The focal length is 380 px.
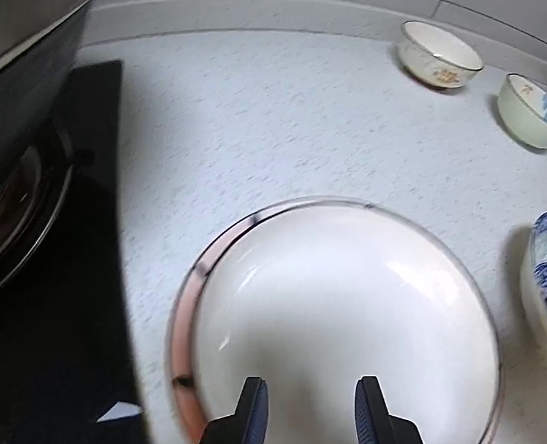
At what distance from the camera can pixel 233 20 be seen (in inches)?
16.81

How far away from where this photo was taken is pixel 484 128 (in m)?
0.43

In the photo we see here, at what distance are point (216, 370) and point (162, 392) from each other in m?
0.04

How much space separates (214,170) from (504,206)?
0.966 feet

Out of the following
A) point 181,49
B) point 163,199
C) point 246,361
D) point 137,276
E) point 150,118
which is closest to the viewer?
point 246,361

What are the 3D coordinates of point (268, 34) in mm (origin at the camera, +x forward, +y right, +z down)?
(449, -11, -245)

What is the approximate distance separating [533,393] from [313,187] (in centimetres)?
25.5

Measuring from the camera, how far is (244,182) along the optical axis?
0.974ft

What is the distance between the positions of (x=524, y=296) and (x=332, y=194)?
0.18 m

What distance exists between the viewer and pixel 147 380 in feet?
0.66

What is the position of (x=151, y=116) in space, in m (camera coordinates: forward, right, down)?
(0.326, -0.111, -0.099)

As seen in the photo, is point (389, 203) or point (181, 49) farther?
point (181, 49)

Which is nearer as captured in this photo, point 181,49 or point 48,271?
point 48,271

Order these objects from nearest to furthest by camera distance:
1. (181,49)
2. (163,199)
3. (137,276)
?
1. (137,276)
2. (163,199)
3. (181,49)

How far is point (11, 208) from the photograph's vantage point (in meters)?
0.24

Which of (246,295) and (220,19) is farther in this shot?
(220,19)

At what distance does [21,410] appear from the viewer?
0.17 metres

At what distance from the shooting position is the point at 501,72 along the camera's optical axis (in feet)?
1.86

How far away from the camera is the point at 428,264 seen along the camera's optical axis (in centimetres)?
25.6

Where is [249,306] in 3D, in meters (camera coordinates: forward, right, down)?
(0.226, -0.015, 0.051)

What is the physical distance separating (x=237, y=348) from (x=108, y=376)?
82 millimetres

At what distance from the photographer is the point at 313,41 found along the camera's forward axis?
0.46m

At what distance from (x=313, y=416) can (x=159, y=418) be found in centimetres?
9.2
